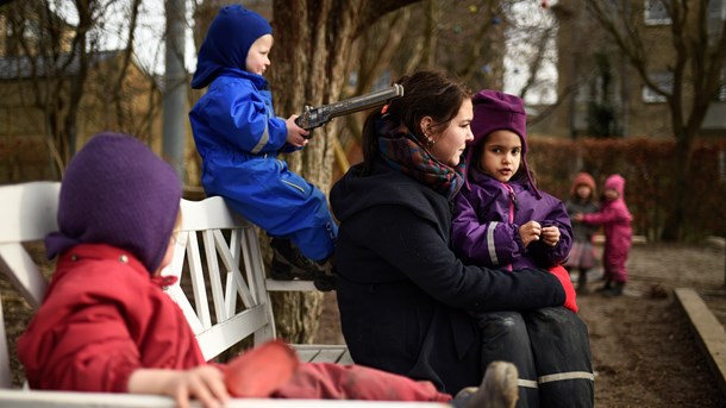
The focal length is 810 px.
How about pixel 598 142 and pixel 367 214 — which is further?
pixel 598 142

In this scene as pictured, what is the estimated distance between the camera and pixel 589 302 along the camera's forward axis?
8773 mm

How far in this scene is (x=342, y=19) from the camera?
445 cm

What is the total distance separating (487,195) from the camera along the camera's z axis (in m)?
2.99

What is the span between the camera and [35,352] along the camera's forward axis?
5.33ft

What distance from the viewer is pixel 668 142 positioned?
1675cm

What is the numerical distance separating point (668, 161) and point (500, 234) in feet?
49.3

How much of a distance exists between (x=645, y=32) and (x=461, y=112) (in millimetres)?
18062

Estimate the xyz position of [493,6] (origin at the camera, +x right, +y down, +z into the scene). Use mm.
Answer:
(1650, -2501, 10281)

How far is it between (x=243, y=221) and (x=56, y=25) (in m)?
6.87

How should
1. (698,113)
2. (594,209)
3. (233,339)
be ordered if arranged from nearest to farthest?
(233,339)
(594,209)
(698,113)

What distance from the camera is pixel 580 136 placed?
31.2 metres

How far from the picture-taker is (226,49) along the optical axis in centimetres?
331

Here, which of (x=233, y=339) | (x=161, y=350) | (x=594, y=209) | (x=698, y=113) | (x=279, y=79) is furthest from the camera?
(x=698, y=113)

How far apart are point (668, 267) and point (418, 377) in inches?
414

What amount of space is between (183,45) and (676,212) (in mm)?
10683

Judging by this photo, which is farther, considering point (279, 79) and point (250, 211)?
point (279, 79)

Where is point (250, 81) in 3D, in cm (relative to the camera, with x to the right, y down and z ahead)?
(-46, -50, 331)

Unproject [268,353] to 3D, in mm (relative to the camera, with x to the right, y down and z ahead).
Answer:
(-173, 274, 1485)

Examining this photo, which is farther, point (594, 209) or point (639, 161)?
point (639, 161)

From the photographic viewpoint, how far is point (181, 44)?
1026 cm

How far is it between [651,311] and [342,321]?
6.10 meters

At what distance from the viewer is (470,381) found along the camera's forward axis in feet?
8.21
